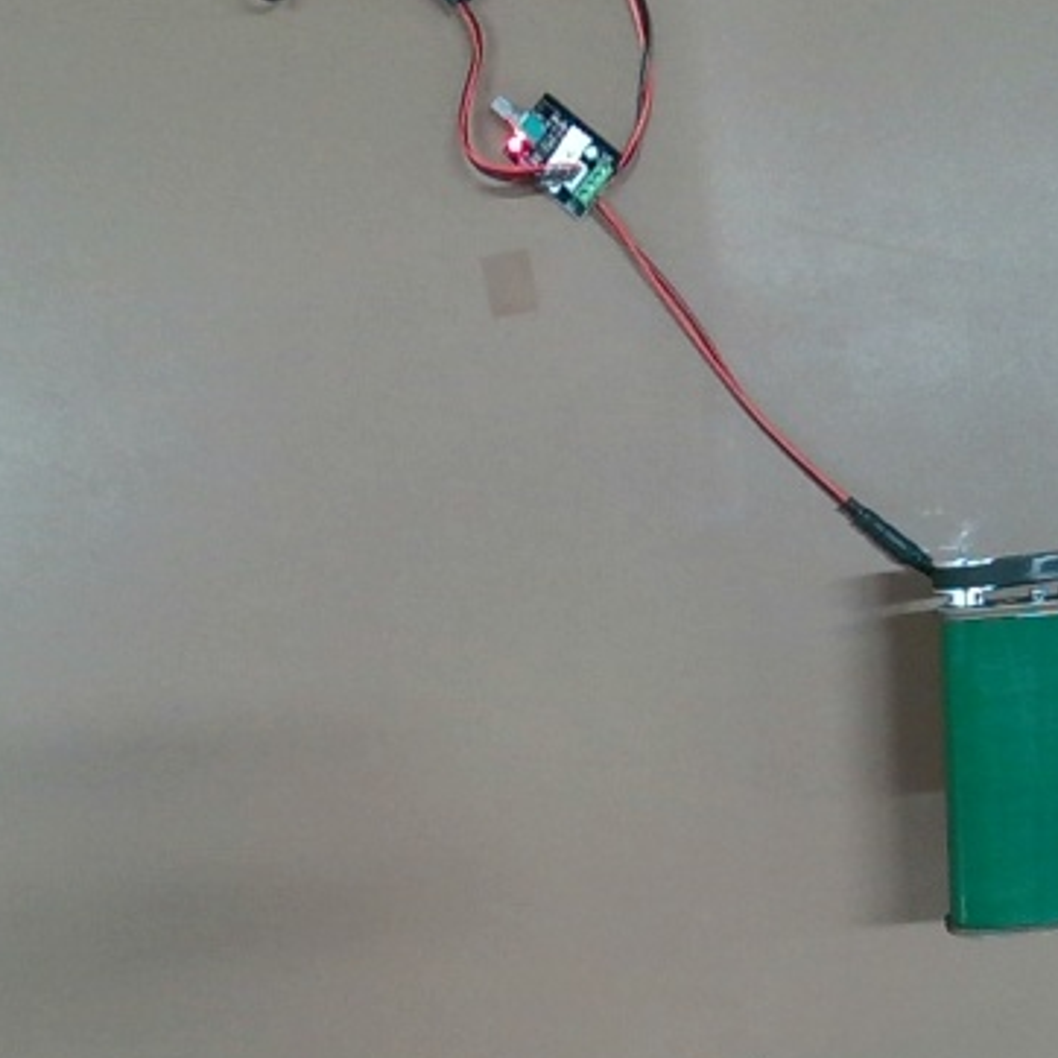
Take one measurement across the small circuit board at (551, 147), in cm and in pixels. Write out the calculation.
Real span ≈ 6.4 cm
Edges: (498, 105), (603, 189)
Span in the image = √((603 - 498)² + (189 - 105)²) = 134 px
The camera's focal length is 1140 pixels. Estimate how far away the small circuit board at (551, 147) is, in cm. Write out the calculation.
Depth = focal length × real span / span in the image = 1140 × 6.4 / 134 = 54.4 cm
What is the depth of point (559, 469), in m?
0.57
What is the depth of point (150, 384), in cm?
56.4
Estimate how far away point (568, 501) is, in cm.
57.2
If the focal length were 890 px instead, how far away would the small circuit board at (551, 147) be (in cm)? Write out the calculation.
Depth = focal length × real span / span in the image = 890 × 6.4 / 134 = 42.5 cm
